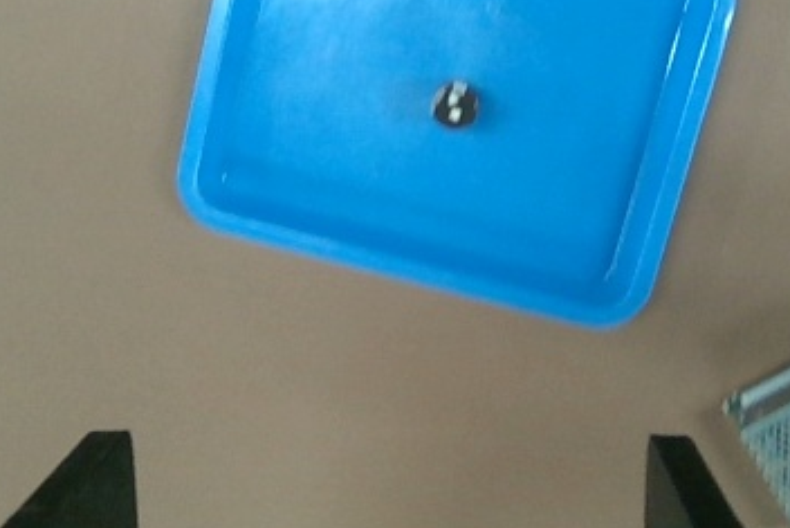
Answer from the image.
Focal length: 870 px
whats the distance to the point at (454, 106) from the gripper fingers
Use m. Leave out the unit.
0.411
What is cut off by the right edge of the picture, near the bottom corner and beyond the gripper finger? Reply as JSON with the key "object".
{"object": "corner of a pale grey-green object with a darker stripe and a ridged or patterned face"}
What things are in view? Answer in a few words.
Blue tray, small dark round object, part of a grey-green object, gripper fingers
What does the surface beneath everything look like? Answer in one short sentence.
It is a plain, flat brown surface.
